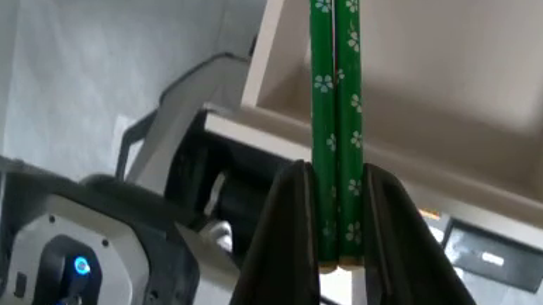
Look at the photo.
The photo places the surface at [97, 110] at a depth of 49.2 inches.
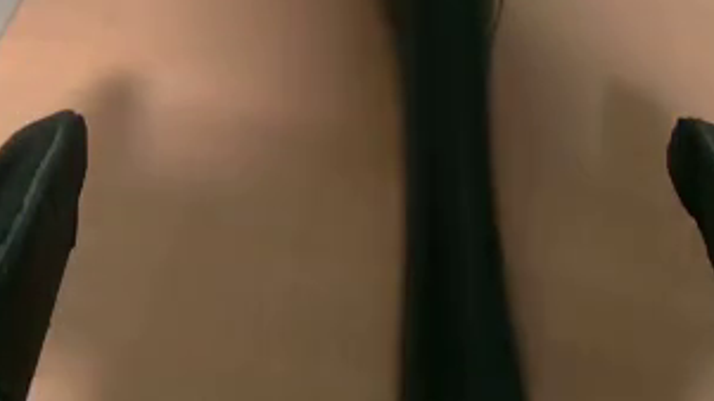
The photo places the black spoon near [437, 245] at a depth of 5.5 inches.
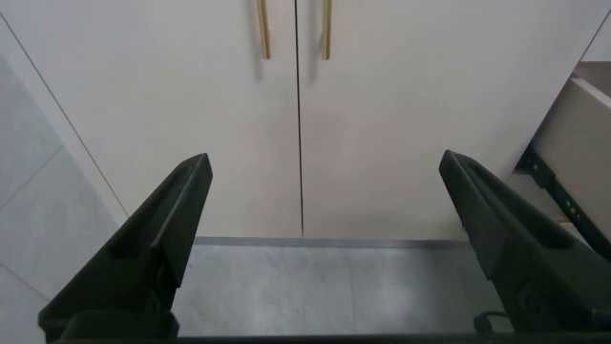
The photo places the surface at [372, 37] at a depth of 17.7 inches.
